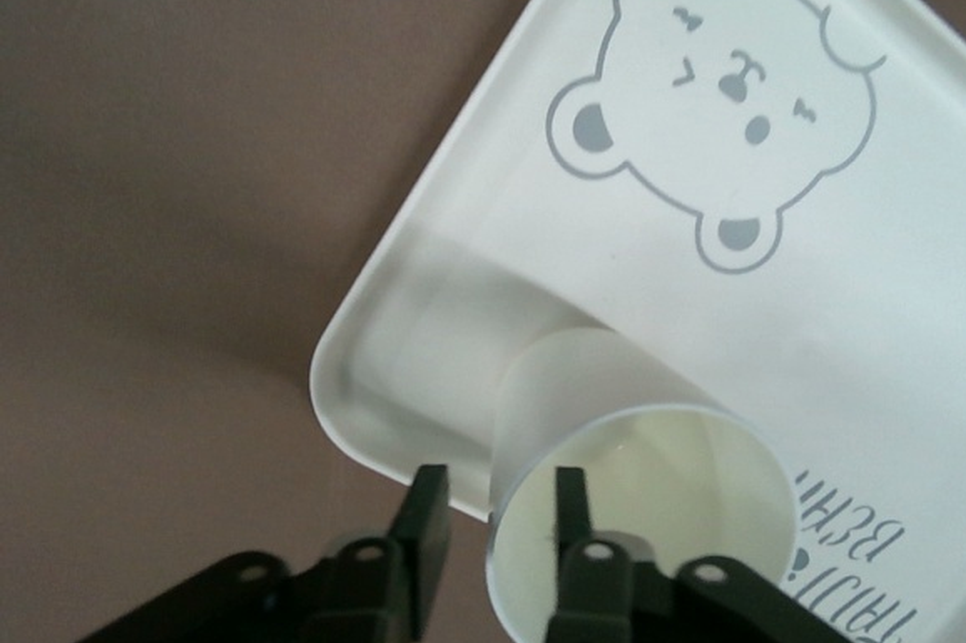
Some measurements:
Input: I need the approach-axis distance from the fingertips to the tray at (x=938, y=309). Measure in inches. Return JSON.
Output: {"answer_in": 3.2}
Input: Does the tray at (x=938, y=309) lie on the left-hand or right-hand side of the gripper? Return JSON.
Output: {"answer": "right"}
